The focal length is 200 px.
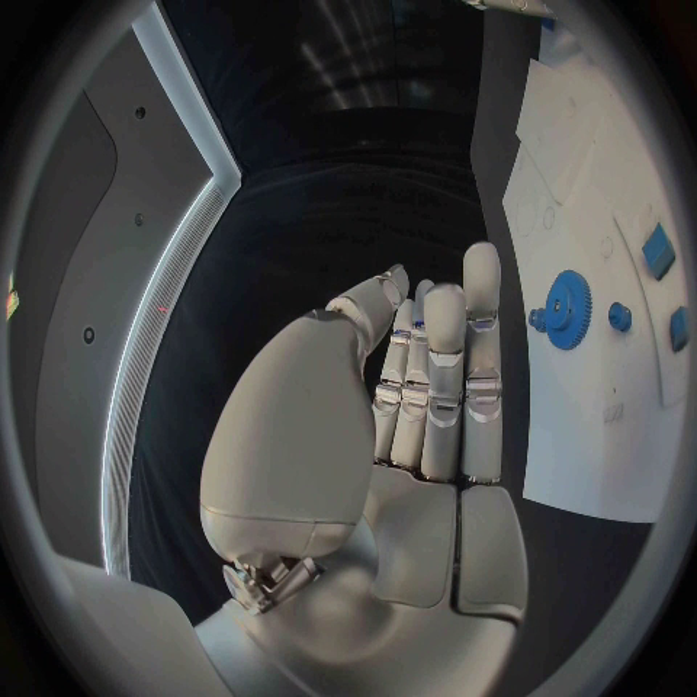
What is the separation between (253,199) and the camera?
1103mm

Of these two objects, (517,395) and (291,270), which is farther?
(291,270)

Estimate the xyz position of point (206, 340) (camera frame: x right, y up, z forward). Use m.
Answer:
(-0.724, 0.042, 0.844)

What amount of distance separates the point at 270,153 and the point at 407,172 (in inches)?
38.54

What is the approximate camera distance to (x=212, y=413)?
28.91 inches

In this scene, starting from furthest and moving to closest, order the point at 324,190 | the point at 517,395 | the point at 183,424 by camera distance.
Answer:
the point at 324,190
the point at 183,424
the point at 517,395

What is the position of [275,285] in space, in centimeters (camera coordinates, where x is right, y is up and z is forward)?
(-34.0, 23.6, 83.5)

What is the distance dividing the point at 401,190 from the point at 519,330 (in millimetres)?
865

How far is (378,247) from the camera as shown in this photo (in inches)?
30.60

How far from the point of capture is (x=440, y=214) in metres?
0.77

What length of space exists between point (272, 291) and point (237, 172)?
1.08 meters

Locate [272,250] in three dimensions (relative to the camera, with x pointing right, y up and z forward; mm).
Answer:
(-396, 405, 905)

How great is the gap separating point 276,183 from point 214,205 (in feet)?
1.71

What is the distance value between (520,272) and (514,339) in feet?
0.28

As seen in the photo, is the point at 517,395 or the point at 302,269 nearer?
the point at 517,395

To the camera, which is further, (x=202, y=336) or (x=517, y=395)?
(x=202, y=336)

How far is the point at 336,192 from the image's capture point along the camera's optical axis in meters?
0.93

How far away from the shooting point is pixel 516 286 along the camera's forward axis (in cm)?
24.7

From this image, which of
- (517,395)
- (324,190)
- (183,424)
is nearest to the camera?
(517,395)

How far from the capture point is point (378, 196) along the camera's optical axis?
0.86 meters

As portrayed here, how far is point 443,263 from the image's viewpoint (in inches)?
27.59

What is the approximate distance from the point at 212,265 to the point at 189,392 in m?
0.63

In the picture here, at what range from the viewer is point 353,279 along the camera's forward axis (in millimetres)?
757
